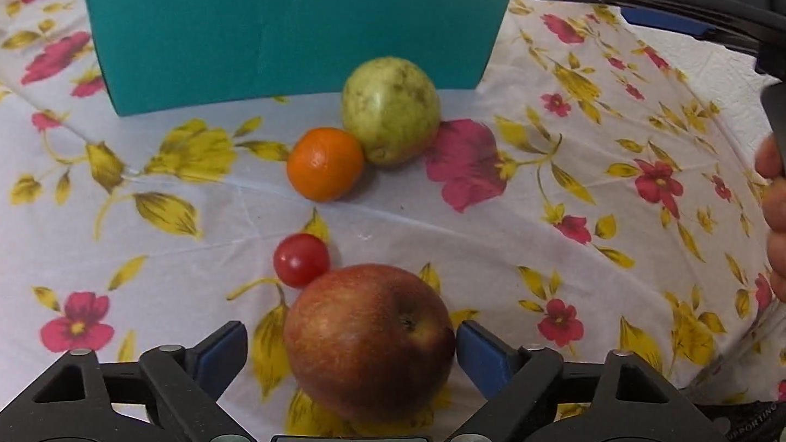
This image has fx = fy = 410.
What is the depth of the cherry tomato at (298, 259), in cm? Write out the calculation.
Real span ≈ 2.7 cm
Edges: (276, 274), (325, 242)
Apparent span = √((325 - 276)² + (274 - 242)²) = 59 px
Depth = focal length · real span / apparent span = 410 · 2.7 / 59 = 18.8 cm
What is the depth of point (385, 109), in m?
0.210
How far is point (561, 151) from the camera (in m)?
0.285
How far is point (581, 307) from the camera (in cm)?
21.1
